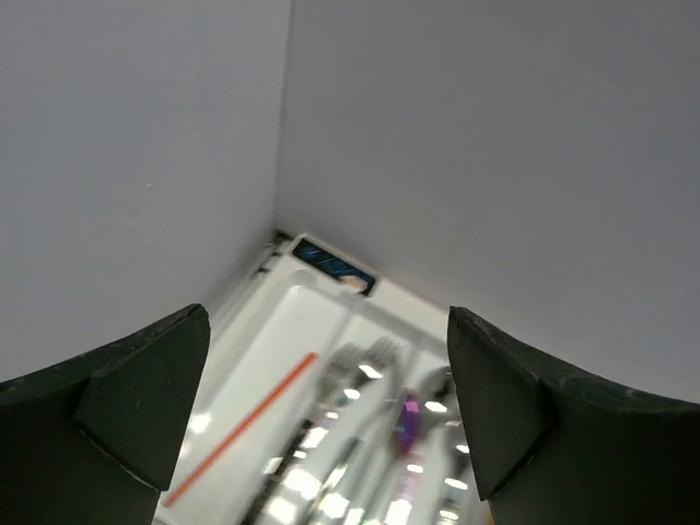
Query: By what amount is the spot at (x=587, y=237) deeper than the spot at (x=118, y=346)?
Options: 9.7 in | 69.0 in | 35.8 in | 18.6 in
Result: 9.7 in
Query: Estimate, in the real 3D scene, the distance from the spot at (x=314, y=345) to the spot at (x=587, y=237).
Options: 6.8 in | 4.3 in | 17.4 in | 10.9 in
Result: 10.9 in
Query: camera distance: the spot at (x=300, y=264) less than the spot at (x=618, y=303)?
Options: No | Yes
Result: No
Query: Between the spot at (x=566, y=165) and the spot at (x=618, y=303), what's the distance?
Options: 15.3 in | 9.6 in | 5.9 in | 24.7 in
Result: 5.9 in
Query: How far off is the spot at (x=201, y=253) from whoever took this picture?
Options: 76.4 in | 167.3 in | 16.0 in | 34.9 in
Result: 16.0 in
